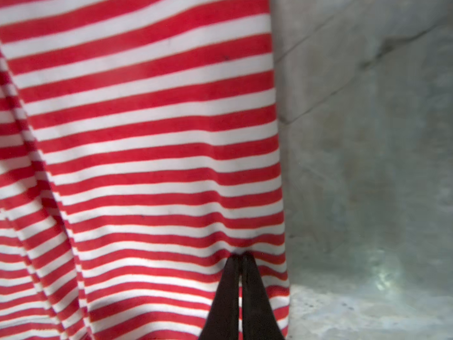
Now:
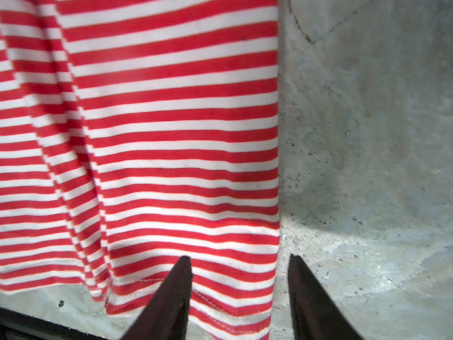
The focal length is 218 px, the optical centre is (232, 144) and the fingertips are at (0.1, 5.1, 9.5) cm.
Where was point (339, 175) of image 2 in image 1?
[325, 259]
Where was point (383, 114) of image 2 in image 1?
[371, 200]
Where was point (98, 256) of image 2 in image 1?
[76, 319]
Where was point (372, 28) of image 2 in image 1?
[355, 111]
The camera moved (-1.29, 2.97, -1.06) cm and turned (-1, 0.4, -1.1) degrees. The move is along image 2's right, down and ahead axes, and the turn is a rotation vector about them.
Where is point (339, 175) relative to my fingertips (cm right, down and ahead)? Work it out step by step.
Match in image 1: (325, 259)
Lens distortion: small
With the camera's turn undone = (325, 259) rotated by (1, -0.4, 1.1) degrees = (320, 256)
Disparity in y = 256 - 175 = 81 px
Pixels from centre = 256 - 144 = 112 px
Depth = (focal length * move down - pixels from centre * move ahead) / disparity = (218 * 2.97 - 112 * (-1.06)) / 81 = (647.46 - (-118.72)) / 81 = 766.18 / 81 = 9.5 cm
Right of the camera ≈ 4.6 cm
Down from the camera ≈ 1.2 cm
From the fingertips = (right, down, depth) - fingertips = (4.6, 1.2, 9.5) - (0.1, 5.1, 9.5) = (4.5, -3.9, 0.0) cm
Is that point where the fingertips would close? no
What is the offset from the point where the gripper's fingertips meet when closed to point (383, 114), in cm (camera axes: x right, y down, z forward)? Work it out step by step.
Match in image 1: (371, 200)
Lens distortion: small
With the camera's turn undone = (371, 200) rotated by (1, -0.4, 1.1) degrees = (367, 198)
Disparity in y = 198 - 114 = 84 px
Pixels from centre = 198 - 144 = 54 px
Depth = (focal length * move down - pixels from centre * move ahead) / disparity = (218 * 2.97 - 54 * (-1.06)) / 84 = (647.46 - (-57.24)) / 84 = 704.7 / 84 = 8.4 cm
Right of the camera = (x - centre x) * depth / focal length = (383 - 232) * 8.4 / 218 = 5.8 cm
Down from the camera = (y - centre y) * depth / focal length = (114 - 144) * 8.4 / 218 = -1.2 cm
From the fingertips = (right, down, depth) - fingertips = (5.8, -1.2, 8.4) - (0.1, 5.1, 9.5) = (5.7, -6.3, -1.1) cm
Is that point where the fingertips would close? no
